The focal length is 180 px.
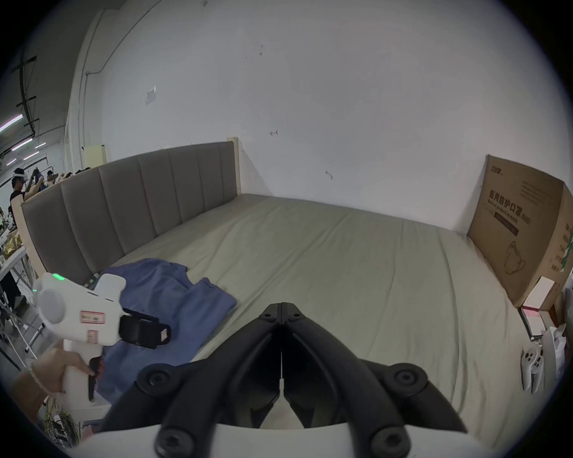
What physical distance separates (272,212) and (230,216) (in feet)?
0.652

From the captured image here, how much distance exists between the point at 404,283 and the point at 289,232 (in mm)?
434

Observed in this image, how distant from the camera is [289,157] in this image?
97.5 cm

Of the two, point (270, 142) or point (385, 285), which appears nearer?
point (385, 285)

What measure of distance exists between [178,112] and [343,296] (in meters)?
1.679

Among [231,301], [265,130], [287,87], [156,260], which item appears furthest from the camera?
[265,130]

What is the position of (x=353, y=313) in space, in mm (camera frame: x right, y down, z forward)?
(149, 184, 347)

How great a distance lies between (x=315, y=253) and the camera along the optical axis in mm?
553

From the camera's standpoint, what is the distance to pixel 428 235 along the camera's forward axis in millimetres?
672

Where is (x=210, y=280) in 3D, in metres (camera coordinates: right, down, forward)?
(-0.198, 0.134, 0.428)

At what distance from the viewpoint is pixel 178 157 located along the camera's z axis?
2.166 ft

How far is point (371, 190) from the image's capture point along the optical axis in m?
0.879

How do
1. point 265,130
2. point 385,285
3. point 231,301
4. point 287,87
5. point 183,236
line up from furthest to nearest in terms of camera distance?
point 265,130, point 287,87, point 183,236, point 385,285, point 231,301

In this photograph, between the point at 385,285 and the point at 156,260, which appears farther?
the point at 156,260

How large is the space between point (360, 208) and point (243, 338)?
99.2 centimetres

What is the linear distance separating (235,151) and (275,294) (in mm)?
948

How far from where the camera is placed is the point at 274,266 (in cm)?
49.3

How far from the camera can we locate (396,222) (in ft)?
2.612

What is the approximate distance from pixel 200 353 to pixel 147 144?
2073mm

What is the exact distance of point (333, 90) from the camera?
72.2 cm

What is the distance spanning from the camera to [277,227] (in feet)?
2.315

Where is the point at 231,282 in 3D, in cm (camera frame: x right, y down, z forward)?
(-14.0, 13.7, 42.8)

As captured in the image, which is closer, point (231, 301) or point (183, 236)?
point (231, 301)
